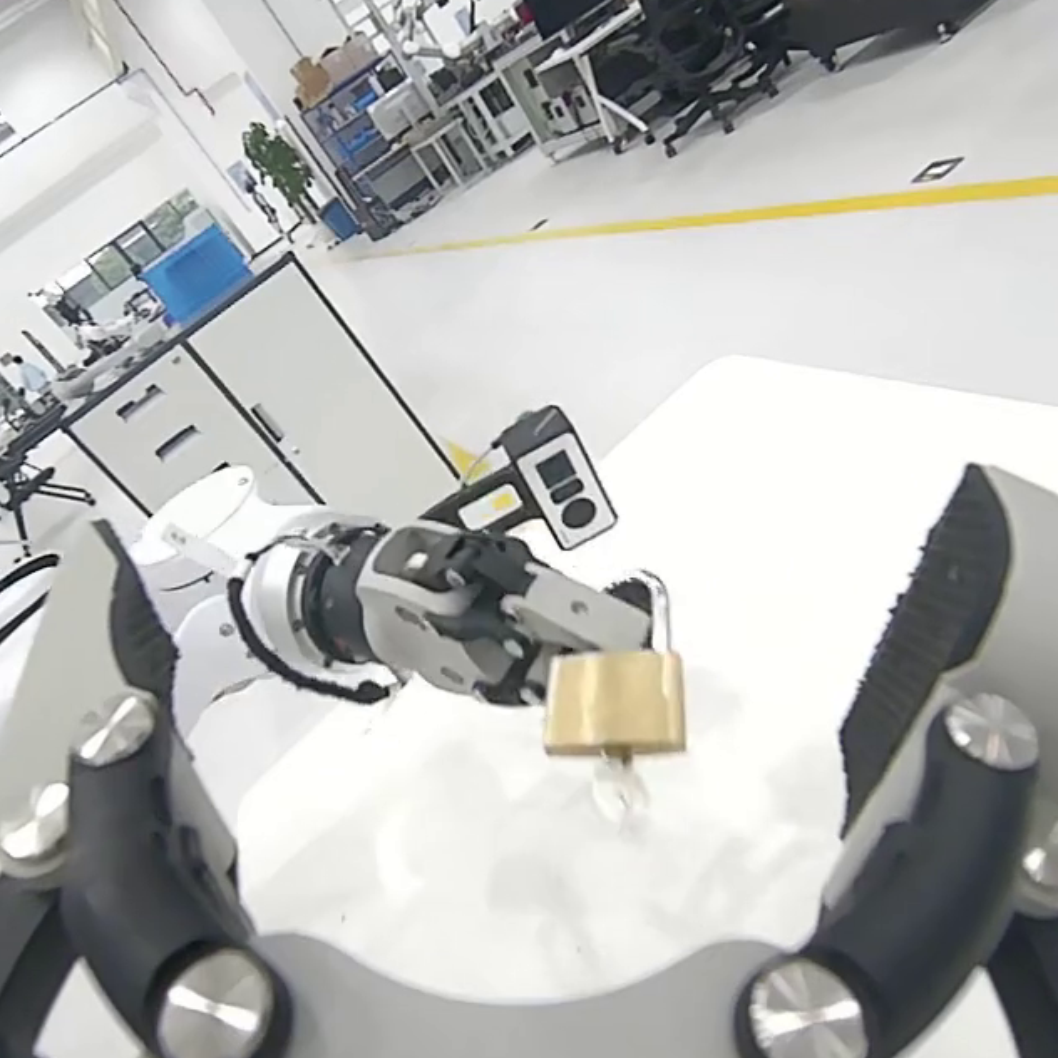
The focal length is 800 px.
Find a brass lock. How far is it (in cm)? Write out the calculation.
Position in the image: (615, 703)
Opposite edges: (548, 675), (683, 668)
Apparent span = sqrt((683 - 548)**2 + (675 - 668)**2) = 135 px
Actual span ~ 4.7 cm
Distance = focal length * actual span / apparent span = 800 * 4.7 / 135 = 27.9 cm
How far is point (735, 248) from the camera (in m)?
2.801
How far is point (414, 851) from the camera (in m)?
0.515
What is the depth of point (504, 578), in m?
0.309
